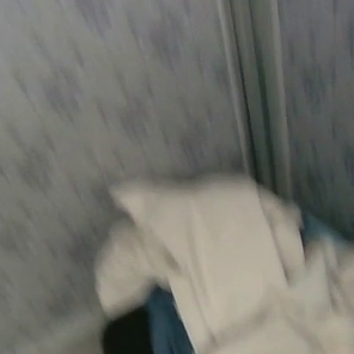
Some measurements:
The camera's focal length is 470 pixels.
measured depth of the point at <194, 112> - 53.1 cm
